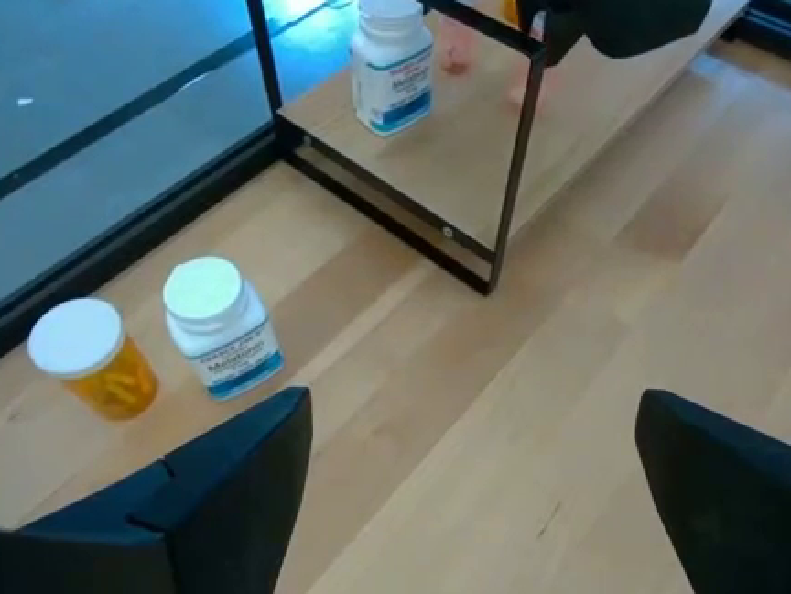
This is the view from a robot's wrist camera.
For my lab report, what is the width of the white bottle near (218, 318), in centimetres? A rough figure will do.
5 cm.
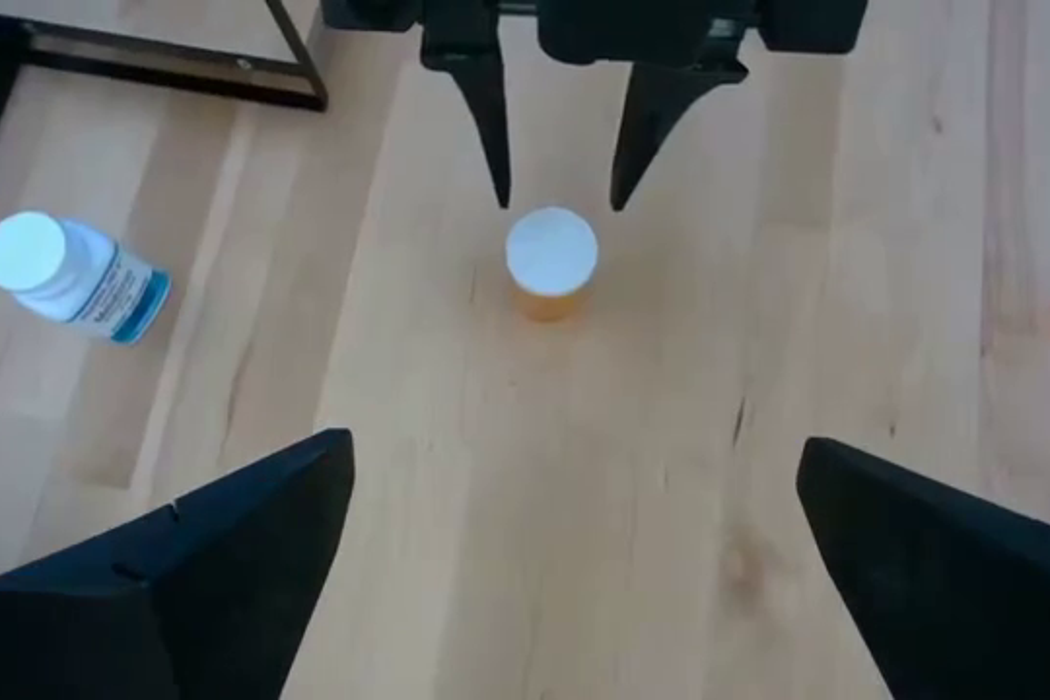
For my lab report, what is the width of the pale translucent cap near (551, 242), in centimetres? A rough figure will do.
5 cm.
